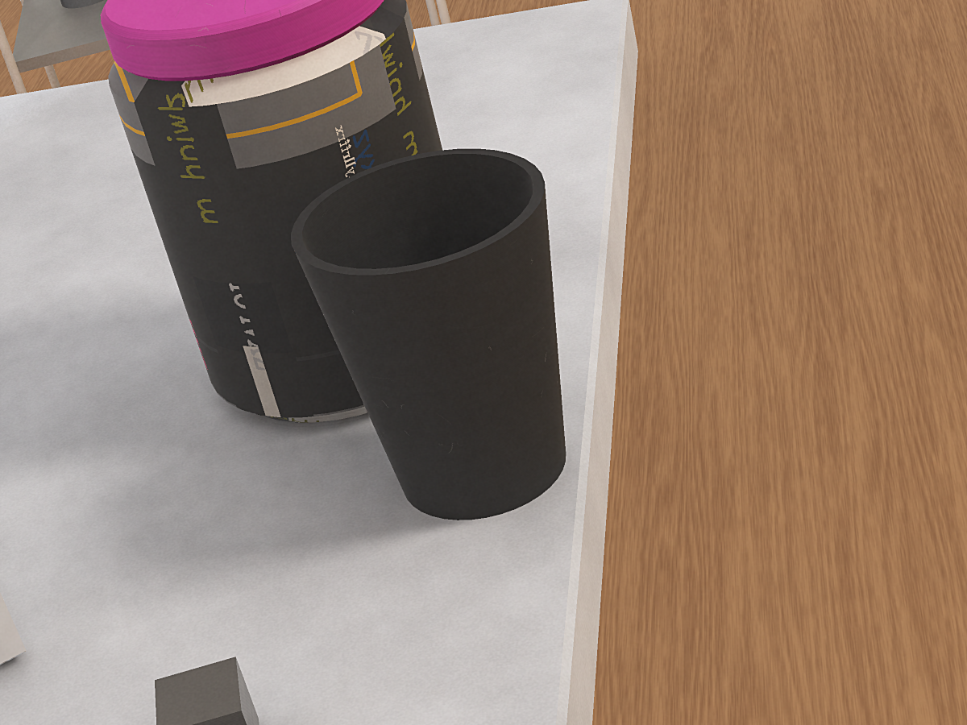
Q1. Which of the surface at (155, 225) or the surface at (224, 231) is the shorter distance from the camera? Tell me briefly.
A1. The surface at (224, 231) is closest.

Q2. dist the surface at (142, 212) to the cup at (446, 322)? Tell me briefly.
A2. approx 29.1 cm

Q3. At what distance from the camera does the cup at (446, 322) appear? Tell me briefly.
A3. That's 44.3 cm.

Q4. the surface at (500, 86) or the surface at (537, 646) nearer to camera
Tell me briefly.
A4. The surface at (537, 646), I think.

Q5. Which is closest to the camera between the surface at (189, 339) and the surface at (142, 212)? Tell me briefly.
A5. The surface at (189, 339) is nearer the lens.

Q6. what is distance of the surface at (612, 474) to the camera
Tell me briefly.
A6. Around 178.9 cm.

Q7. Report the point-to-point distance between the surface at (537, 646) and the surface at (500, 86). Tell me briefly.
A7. It's about 34.9 cm.

